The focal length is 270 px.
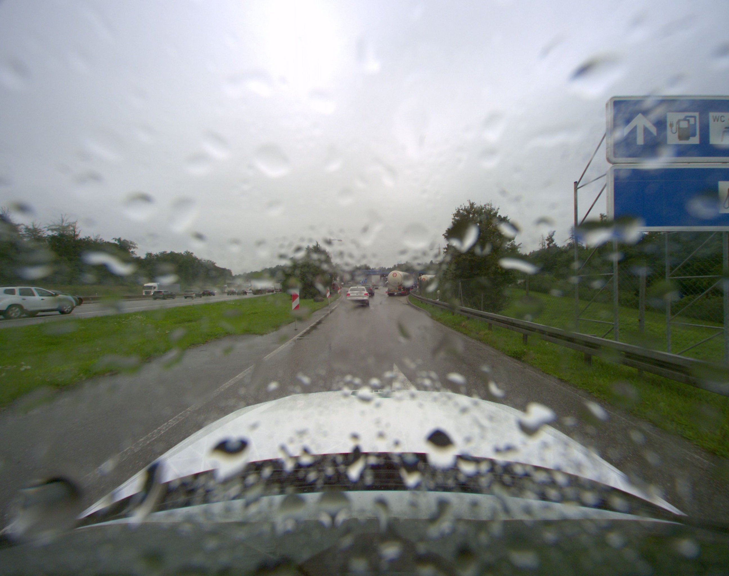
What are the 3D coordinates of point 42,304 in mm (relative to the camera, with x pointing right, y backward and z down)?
(-16891, -14095, 917)

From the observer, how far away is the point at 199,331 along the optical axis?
9.04 metres

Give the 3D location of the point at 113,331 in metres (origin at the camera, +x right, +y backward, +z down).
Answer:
(-9.42, -10.02, 1.62)

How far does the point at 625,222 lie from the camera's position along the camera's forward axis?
17.1ft

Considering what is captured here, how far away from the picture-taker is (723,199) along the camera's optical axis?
5197 millimetres

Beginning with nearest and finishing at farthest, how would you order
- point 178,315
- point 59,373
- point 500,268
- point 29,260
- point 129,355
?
point 59,373 < point 129,355 < point 178,315 < point 500,268 < point 29,260

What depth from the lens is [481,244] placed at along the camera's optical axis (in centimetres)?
2355

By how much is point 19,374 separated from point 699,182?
506 inches

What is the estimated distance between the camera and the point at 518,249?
24.4 metres

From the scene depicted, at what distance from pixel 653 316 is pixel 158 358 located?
2210 inches

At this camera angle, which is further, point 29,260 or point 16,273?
point 29,260

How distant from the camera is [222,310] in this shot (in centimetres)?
2014

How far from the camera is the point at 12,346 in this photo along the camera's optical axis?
7032 millimetres

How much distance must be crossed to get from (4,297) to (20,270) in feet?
278

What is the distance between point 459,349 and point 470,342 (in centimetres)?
106

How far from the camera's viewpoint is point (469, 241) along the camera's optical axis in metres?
24.1

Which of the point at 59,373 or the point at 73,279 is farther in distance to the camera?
the point at 73,279

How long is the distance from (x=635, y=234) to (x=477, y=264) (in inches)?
803

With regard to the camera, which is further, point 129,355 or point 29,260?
point 29,260

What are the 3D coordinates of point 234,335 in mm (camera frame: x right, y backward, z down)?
(-4298, -8707, 1535)

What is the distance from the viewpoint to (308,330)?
32.0ft

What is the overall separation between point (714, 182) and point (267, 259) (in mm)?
11056

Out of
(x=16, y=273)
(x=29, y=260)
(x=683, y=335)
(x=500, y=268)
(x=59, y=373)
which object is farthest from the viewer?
(x=29, y=260)
